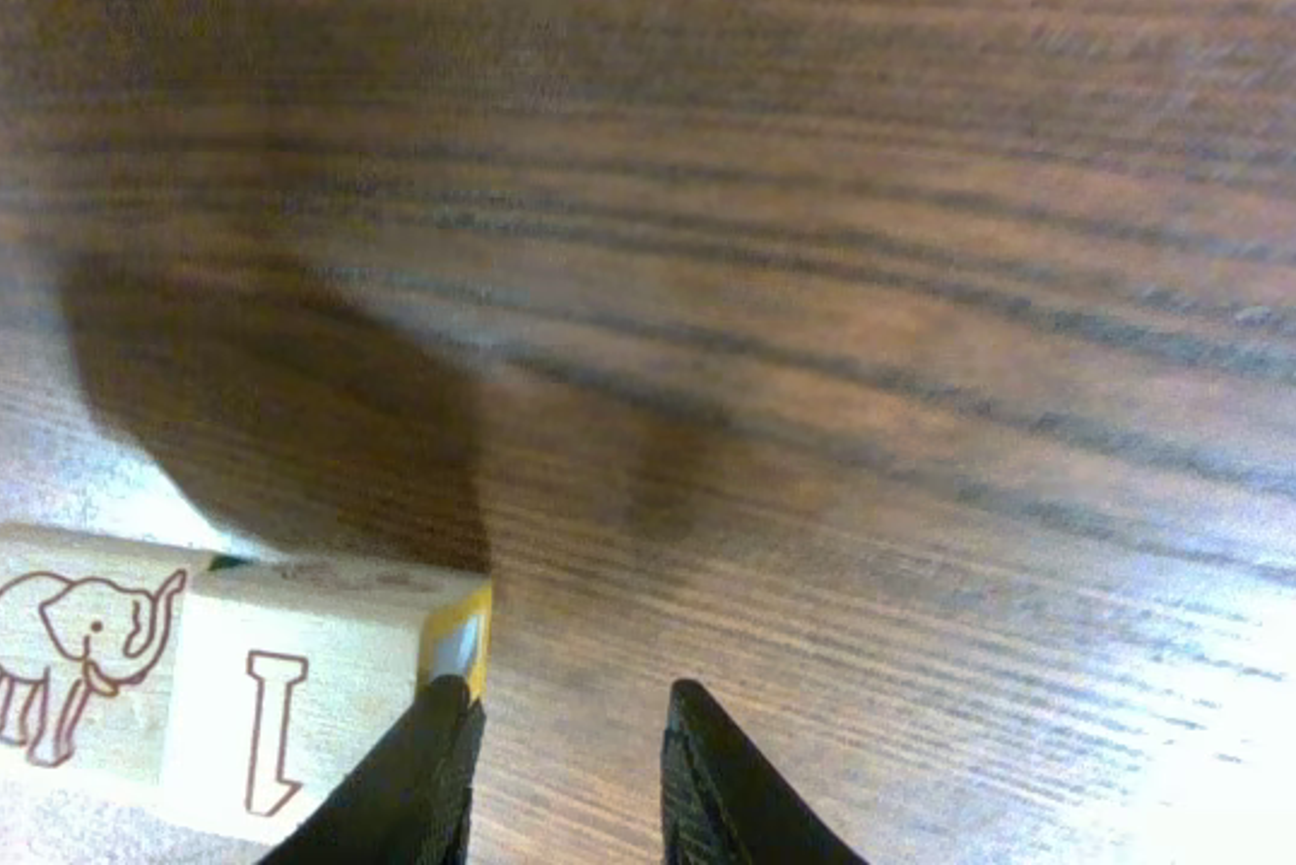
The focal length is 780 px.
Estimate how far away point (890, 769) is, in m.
0.11
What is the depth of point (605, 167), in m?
0.10
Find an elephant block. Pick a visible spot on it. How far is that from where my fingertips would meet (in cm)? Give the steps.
Where the fingertips would meet: pixel (559, 715), depth ≈ 9.5 cm
Elephant block: pixel (56, 687), depth ≈ 9.7 cm
Ahead = object depth - fingertip depth = 9.7 - 9.5 = 0.2 cm
Right of the fingertips ≈ -6.3 cm
Down from the fingertips ≈ -0.2 cm
Straight-line distance = √(ahead² + right² + down²) = √(0.2² + (-6.3)² + (-0.2)²) = 6.3 cm
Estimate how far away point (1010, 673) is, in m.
0.10
